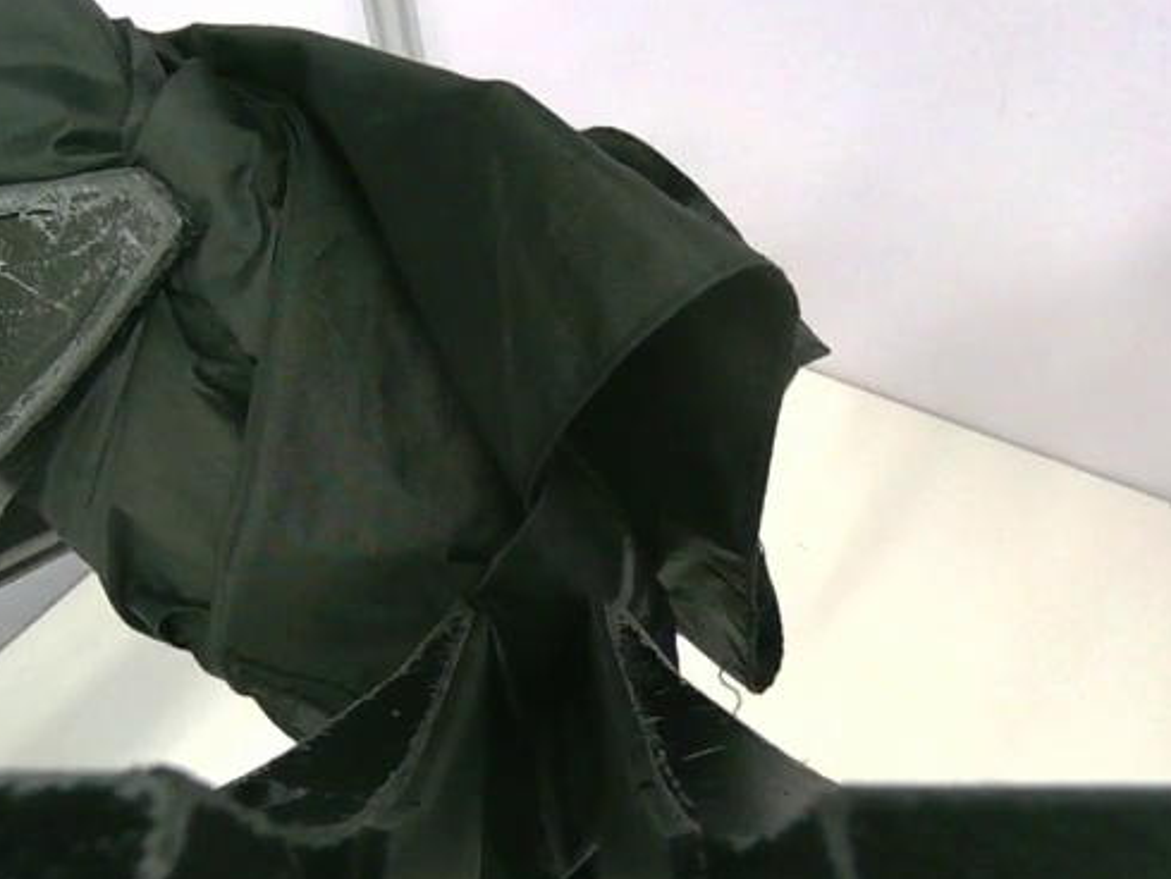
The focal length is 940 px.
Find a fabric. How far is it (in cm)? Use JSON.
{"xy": [443, 294], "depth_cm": 13.6}
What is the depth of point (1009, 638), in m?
0.619
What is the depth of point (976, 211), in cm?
62.3
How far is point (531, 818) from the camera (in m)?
0.137
